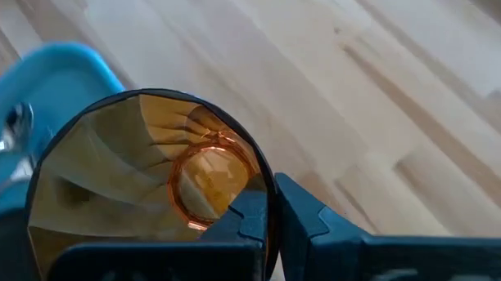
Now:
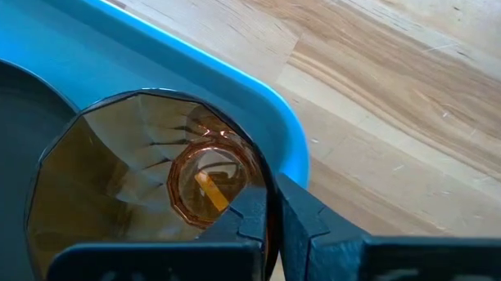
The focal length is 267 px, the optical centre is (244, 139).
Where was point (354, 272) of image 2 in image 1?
on the gripper
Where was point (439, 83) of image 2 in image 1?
out of view
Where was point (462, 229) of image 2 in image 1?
out of view
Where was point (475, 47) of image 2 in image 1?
out of view
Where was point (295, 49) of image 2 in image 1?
out of view
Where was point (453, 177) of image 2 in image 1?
out of view
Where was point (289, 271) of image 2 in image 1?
on the gripper
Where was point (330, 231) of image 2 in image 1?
on the gripper
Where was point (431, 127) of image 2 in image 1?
out of view
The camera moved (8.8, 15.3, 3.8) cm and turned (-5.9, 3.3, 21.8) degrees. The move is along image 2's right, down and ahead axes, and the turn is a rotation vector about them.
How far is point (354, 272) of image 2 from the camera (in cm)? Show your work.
Same point in image 1: it moves with the camera, so can't triangulate
Depth ~ 4.2 cm
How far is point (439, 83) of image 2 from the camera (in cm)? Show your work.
Same point in image 1: out of view, so can't triangulate
Depth ~ 19.5 cm
